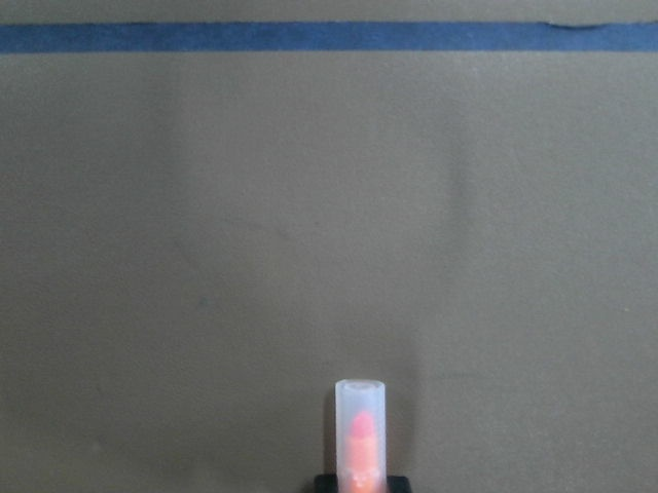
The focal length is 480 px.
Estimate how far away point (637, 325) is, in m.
0.159
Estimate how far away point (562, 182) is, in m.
0.161
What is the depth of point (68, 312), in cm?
15.8
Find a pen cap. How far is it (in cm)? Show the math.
Location: (360, 397)
Edge pixels: (337, 436), (385, 435)
Size in pixels = √((385 − 337)² + (436 − 435)²) = 48 px
Actual size ≈ 1.5 cm
Distance = focal length × actual size ÷ size in pixels = 480 × 1.5 ÷ 48 = 15.0 cm
